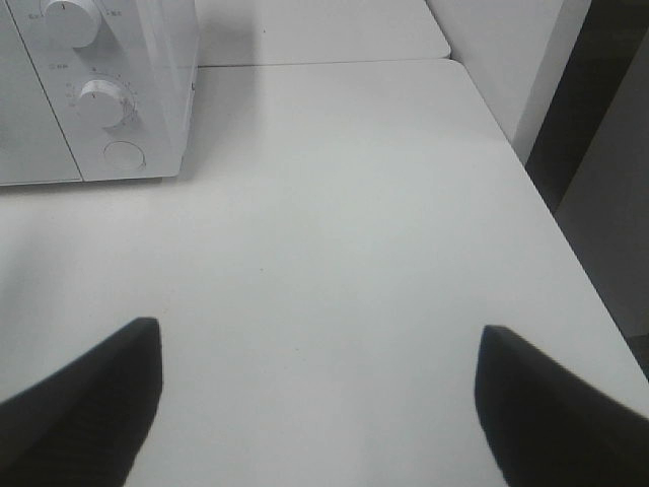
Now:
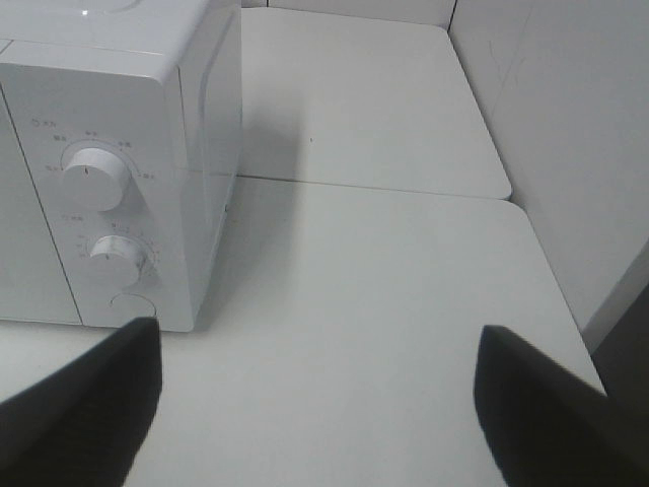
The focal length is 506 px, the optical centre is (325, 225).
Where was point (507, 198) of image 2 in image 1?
[447, 56]
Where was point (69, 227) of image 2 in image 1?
[57, 77]
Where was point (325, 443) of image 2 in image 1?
[301, 239]
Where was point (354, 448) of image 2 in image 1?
[326, 239]
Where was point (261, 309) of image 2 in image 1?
[236, 160]
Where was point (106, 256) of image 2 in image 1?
[92, 94]
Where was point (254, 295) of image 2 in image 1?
[228, 151]
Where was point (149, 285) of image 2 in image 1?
[134, 130]
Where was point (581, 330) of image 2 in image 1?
[512, 142]
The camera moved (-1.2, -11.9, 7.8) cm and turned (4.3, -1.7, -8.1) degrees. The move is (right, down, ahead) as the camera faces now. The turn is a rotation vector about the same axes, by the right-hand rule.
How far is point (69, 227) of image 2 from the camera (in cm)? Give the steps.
In image 1: (57, 77)
Lens distortion: small
Corrected for the turn = (57, 77) rotated by (-4.3, 1.7, 8.1) degrees = (101, 85)
Parallax in y = 85 - 227 = -142 px
Pixels from centre = 85 - 225 = -140 px
Depth = (focal length × move down - pixels from centre × move ahead) / parallax = (506 × (-11.9) - (-140) × 7.8) / (-142) = (-6021.4 - (-1092)) / (-142) = -4929.4 / (-142) = 34.7 cm
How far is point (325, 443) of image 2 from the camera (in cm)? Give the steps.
In image 1: (301, 239)
Lens distortion: small
Corrected for the turn = (301, 239) rotated by (-4.3, 1.7, 8.1) degrees = (311, 275)
Parallax in y = 275 - 443 = -168 px
Pixels from centre = 275 - 225 = 50 px
Depth = (focal length × move down - pixels from centre × move ahead) / parallax = (506 × (-11.9) - 50 × 7.8) / (-168) = (-6021.4 - 390) / (-168) = -6411.4 / (-168) = 38.2 cm
